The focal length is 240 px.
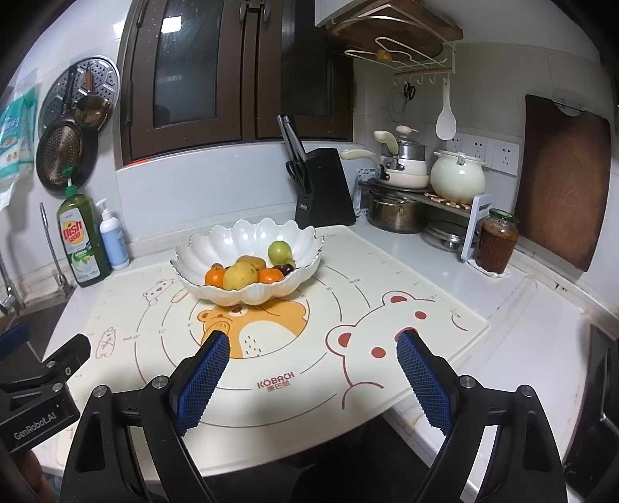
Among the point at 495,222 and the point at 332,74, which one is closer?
the point at 495,222

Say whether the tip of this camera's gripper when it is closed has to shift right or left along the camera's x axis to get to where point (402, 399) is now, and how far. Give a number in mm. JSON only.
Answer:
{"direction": "right", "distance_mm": 100}

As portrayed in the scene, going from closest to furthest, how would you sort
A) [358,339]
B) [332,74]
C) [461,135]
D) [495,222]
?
1. [358,339]
2. [495,222]
3. [461,135]
4. [332,74]

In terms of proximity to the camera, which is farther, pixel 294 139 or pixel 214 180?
pixel 214 180

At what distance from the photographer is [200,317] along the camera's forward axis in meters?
0.35

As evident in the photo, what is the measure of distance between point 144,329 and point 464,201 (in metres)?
0.74

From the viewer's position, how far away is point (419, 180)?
605 millimetres

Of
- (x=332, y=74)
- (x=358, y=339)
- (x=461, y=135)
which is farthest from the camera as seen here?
(x=332, y=74)

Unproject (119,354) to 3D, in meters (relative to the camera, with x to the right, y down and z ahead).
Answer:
(-0.292, 0.133, 0.255)

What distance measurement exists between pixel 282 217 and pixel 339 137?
14.33 inches

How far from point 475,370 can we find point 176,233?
2.349 feet

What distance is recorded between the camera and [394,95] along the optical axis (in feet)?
2.04

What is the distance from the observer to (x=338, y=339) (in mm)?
315

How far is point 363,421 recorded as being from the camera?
0.676 ft

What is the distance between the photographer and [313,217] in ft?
2.10

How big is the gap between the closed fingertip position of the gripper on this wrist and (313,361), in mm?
174

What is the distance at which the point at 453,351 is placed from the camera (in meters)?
0.28

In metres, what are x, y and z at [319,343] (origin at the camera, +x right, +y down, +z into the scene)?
(0.009, 0.103, 0.310)

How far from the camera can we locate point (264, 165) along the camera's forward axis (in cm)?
62.7

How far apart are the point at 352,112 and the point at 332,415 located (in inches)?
35.21

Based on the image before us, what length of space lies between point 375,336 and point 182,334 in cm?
28.5

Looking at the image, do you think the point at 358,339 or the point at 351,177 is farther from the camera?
the point at 351,177

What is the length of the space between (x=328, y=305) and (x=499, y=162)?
0.62 m

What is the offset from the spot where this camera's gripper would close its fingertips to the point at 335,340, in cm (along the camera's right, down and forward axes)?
(3.0, 6.5, 18.5)

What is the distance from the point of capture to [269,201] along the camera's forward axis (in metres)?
0.68

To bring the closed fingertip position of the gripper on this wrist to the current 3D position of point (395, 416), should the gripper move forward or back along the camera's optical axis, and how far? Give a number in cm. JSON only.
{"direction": "forward", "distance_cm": 8.3}

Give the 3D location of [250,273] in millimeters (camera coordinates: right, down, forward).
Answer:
(-94, 12, 355)
